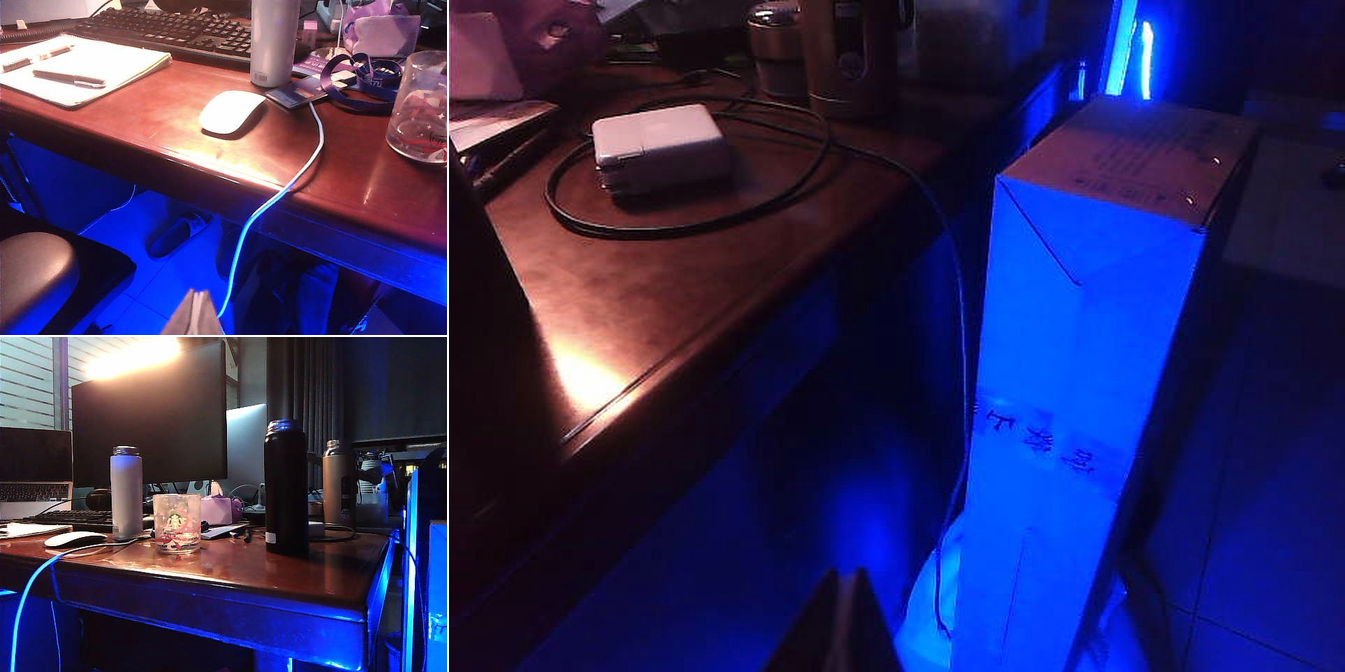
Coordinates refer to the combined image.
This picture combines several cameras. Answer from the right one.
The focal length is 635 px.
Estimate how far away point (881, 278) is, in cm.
40.3
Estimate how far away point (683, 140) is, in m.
0.405
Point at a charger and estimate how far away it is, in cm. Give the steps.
Pixel: (659, 147)
Edges: (595, 163), (725, 140)
Size in pixels = √((725 − 595)² + (163 − 140)²) = 132 px
Physical size ≈ 7.9 cm
Depth = focal length × physical size / size in pixels = 635 × 7.9 / 132 = 38.0 cm
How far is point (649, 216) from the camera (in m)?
0.384
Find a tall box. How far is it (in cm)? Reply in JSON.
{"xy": [1107, 377], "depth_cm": 37.9}
